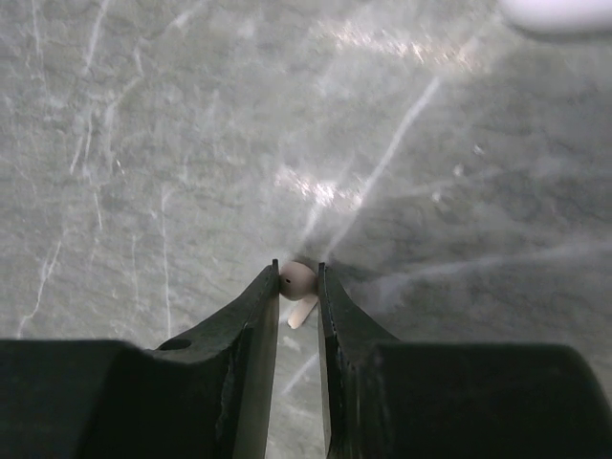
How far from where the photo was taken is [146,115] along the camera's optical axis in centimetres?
16.8

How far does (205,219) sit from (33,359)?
14.1 centimetres

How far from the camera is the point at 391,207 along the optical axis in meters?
0.133

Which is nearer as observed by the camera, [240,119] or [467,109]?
[467,109]

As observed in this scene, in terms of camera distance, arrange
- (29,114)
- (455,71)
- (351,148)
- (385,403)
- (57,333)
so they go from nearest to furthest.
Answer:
(385,403) → (455,71) → (351,148) → (29,114) → (57,333)

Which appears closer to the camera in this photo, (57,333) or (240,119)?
(240,119)

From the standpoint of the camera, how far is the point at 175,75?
6.13 inches

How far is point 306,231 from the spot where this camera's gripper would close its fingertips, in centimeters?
1.7

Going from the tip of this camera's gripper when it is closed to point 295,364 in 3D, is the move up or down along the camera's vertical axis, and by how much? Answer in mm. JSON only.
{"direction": "down", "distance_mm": 45}

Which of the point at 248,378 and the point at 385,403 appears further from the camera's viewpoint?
the point at 248,378

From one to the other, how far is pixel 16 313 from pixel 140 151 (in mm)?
196

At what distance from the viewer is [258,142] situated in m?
0.148

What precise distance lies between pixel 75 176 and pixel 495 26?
0.677 ft

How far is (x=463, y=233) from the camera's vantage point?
126 millimetres

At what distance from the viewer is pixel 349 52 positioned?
124mm

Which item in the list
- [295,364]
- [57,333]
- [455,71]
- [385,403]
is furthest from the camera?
[57,333]

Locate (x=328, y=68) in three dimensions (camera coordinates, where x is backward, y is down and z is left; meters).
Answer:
(-0.129, -0.055, -0.005)

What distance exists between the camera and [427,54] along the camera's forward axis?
115 mm

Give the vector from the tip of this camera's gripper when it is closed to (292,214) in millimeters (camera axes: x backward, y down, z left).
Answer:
(-2, -24, 3)

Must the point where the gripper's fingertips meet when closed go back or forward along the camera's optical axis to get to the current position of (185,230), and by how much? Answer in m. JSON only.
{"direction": "forward", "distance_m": 0.030}

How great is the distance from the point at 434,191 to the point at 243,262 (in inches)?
3.49

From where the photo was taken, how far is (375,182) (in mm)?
133

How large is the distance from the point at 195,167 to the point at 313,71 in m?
0.068

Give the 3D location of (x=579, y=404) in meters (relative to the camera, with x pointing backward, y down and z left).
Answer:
(-0.030, 0.014, -0.022)

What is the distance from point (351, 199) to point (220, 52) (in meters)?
0.076

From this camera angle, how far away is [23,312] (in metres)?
0.270

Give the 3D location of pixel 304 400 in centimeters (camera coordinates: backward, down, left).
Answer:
(-17.8, 8.2, 0.4)
